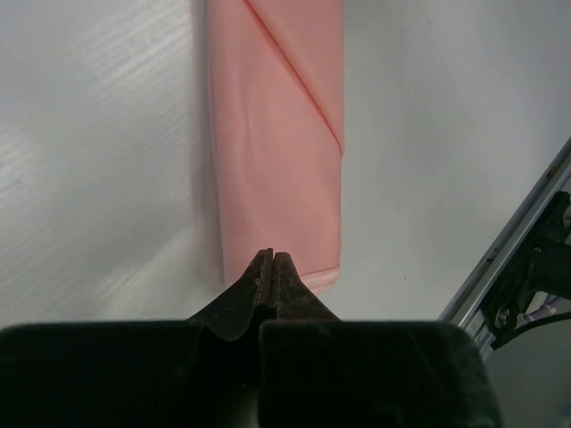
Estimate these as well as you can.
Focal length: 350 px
(1) Depth to the metal rail near (498, 256), please.
Solution: About 39.3 cm.
(2) Depth to the point at (209, 63), please.
Solution: About 18.0 cm.
(3) Would you say the point at (270, 313) or the point at (389, 99) is farther from the camera?
Solution: The point at (389, 99).
(4) Any idea how far the metal rail near (498, 256) is from the point at (209, 63)?
Solution: About 37.2 cm.
